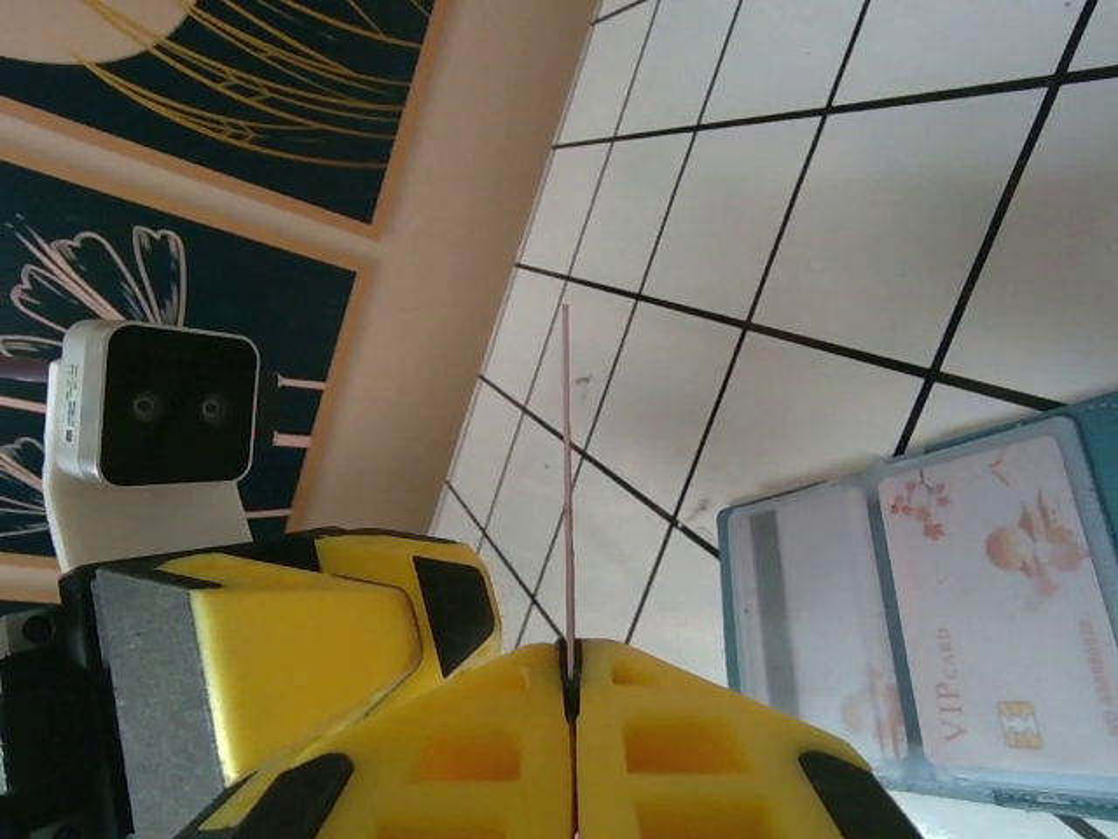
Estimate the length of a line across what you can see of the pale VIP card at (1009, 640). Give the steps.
Real span ≈ 8.6 cm
Edges: (976, 454), (1033, 771)
Apparent span = √((1033 - 976)² + (771 - 454)²) = 322 px
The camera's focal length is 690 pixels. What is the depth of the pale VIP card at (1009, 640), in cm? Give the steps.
Depth = focal length · real span / apparent span = 690 · 8.6 / 322 = 18.4 cm
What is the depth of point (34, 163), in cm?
50.4
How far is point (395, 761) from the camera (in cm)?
6.3
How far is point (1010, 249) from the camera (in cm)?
22.1
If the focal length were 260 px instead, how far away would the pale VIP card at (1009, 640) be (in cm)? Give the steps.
Depth = focal length · real span / apparent span = 260 · 8.6 / 322 = 6.9 cm
